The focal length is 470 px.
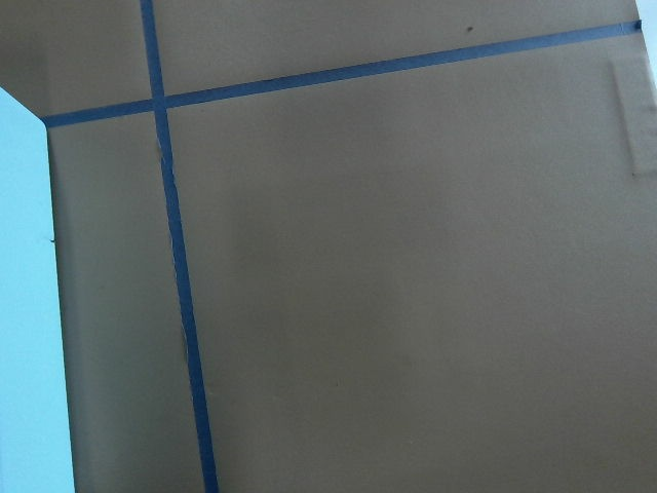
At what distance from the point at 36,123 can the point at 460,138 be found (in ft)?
1.082

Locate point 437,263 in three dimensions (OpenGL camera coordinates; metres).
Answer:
(0.084, -0.014, -0.370)

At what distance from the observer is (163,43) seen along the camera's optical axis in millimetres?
389

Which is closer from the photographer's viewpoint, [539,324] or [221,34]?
[539,324]

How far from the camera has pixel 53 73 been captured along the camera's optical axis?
0.385 m

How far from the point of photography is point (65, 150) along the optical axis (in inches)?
14.92

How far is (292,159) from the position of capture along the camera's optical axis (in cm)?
37.9

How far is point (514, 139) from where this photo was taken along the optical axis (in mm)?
380

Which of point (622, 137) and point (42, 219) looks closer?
point (42, 219)

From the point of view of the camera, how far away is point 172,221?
373 mm

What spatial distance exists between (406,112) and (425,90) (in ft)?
0.080

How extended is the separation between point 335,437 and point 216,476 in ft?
0.305

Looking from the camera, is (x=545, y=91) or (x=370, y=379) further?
(x=545, y=91)

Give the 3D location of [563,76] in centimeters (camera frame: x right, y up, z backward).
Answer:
(19.0, 13.7, -38.5)

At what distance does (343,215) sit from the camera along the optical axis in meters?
0.374

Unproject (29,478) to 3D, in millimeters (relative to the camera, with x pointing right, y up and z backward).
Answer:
(-186, -144, -292)

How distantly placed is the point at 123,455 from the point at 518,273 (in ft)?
1.084

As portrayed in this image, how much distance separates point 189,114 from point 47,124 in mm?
114

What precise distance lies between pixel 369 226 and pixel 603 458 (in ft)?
0.809

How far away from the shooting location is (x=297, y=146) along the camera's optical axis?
380mm

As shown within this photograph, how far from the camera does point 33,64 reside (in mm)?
386
